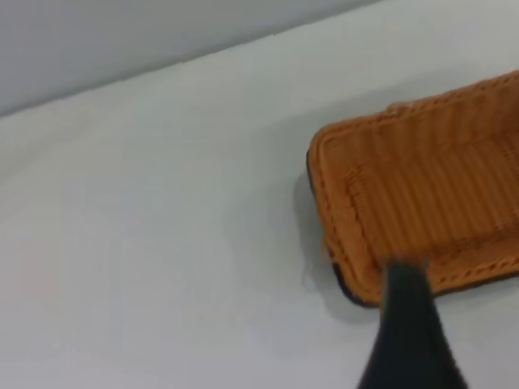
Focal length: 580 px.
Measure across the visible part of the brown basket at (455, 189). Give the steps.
Actual size ~ 20.5 cm
Edges: (446, 93), (491, 279)
Apparent size = sqrt((491 - 446)**2 + (279 - 93)**2) = 191 px
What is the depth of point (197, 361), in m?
0.639
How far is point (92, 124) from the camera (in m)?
0.751
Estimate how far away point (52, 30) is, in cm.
67.3
